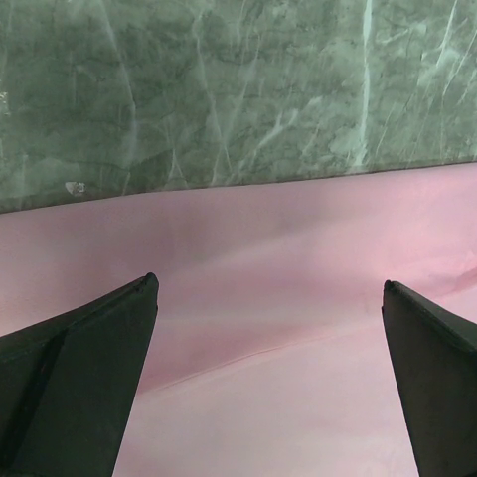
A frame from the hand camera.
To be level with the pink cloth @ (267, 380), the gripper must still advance 0.5 centimeters.
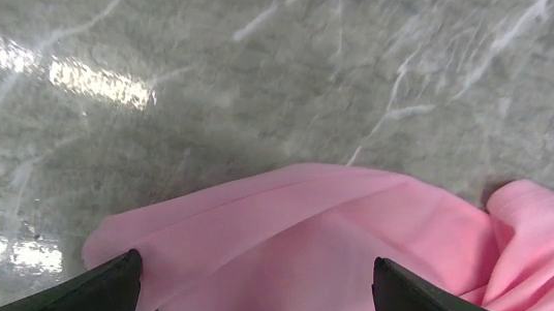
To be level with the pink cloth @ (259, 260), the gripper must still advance 2.0 centimeters.
